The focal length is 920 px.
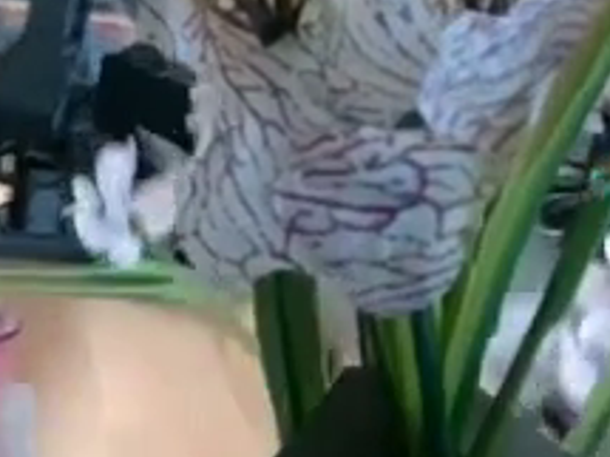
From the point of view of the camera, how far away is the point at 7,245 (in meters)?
0.790

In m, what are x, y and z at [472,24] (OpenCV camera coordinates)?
(0.014, -0.017, 0.077)

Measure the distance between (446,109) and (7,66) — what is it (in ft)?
2.372

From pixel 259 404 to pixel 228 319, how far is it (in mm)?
132

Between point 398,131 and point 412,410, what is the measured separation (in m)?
0.027

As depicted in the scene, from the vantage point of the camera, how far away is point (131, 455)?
1.889ft

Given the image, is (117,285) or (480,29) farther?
(117,285)

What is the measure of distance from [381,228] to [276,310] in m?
0.018

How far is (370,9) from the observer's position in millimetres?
81

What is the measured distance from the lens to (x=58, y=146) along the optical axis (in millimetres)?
770

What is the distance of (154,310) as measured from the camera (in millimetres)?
770

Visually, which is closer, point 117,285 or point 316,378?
point 316,378

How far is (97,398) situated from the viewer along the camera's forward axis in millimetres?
626

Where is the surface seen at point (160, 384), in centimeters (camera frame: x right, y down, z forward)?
(-10.4, 11.2, 65.8)

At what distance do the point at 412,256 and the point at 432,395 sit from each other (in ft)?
0.049

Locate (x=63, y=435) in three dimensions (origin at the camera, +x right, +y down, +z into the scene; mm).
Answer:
(-153, 131, 580)

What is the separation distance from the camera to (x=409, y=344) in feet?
0.285

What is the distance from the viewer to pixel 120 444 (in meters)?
0.583

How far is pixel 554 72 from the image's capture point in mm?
78
